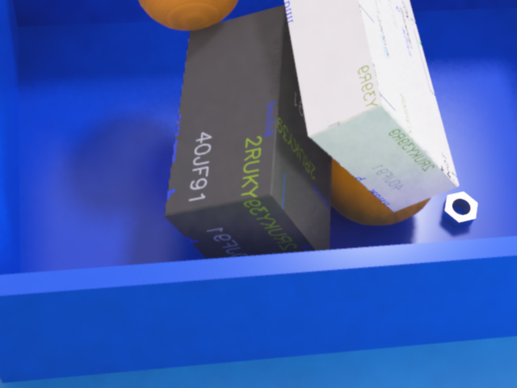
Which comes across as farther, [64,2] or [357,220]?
[64,2]

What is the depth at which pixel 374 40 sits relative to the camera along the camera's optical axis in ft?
1.531

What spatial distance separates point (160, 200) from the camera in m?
0.595

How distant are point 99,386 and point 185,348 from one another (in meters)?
0.057

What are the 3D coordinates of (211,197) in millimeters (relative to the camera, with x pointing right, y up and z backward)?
(-24, -2, -475)

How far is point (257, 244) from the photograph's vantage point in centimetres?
50.1

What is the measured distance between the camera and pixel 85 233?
22.79 inches

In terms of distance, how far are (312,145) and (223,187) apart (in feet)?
0.242

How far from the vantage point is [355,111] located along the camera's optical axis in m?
0.442

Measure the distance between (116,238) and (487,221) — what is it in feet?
0.770

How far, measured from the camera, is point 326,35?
18.52 inches

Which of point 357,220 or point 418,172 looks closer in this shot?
point 418,172

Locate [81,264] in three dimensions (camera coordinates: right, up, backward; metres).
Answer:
(-0.106, -0.042, -0.569)

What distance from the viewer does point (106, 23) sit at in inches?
25.92

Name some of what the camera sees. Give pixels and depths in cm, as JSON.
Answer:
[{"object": "nut", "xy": [462, 203], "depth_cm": 60.9}]

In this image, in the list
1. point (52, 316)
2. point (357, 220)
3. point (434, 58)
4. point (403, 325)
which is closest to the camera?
point (52, 316)

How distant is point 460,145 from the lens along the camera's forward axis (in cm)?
63.7

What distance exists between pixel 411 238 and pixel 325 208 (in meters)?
0.093
